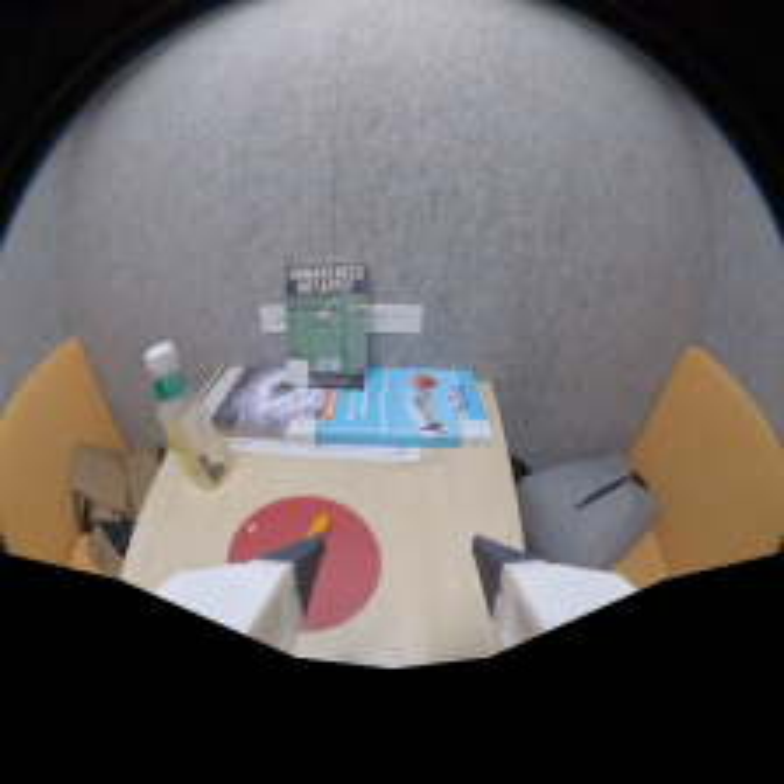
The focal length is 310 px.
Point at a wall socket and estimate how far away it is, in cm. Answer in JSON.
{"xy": [386, 320], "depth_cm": 52.3}
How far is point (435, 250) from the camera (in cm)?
45.3
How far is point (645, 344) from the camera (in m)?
0.523
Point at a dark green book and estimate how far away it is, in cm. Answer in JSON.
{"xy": [327, 302], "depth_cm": 47.4}
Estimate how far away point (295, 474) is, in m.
0.393
